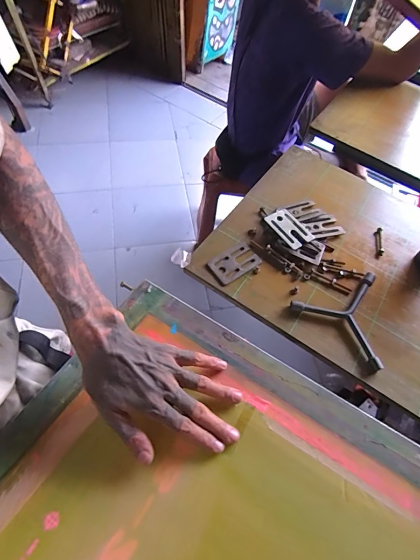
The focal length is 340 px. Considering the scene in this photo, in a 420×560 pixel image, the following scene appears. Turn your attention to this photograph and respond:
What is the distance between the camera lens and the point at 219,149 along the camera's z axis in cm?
127.3

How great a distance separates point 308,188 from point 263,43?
0.511 m

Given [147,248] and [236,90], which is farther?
[147,248]

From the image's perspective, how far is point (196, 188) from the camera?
180.8cm

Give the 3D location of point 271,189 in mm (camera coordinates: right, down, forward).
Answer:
(120, -177, 635)

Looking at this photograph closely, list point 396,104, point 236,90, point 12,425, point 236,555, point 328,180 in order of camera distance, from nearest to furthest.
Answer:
point 236,555
point 12,425
point 328,180
point 396,104
point 236,90

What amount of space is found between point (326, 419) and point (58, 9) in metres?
2.240

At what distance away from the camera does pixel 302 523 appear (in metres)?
0.349

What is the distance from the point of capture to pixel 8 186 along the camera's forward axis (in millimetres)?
363

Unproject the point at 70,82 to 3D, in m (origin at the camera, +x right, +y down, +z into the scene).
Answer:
(-0.793, -1.140, 1.936)

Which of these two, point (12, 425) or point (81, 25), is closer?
point (12, 425)

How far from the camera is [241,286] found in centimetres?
53.3

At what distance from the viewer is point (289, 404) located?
16.15 inches

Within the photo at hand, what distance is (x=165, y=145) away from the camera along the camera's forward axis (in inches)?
76.83

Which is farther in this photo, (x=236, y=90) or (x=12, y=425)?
(x=236, y=90)

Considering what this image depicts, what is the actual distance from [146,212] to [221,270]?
1.306 m

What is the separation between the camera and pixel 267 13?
32.46 inches

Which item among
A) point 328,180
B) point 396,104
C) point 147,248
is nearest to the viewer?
point 328,180

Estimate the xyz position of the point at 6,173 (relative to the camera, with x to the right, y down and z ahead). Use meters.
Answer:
(-0.210, -0.112, 0.362)

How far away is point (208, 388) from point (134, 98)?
2.118m

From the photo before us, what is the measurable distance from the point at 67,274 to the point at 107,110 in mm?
1963

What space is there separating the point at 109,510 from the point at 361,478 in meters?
0.265

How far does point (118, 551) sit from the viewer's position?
345 mm
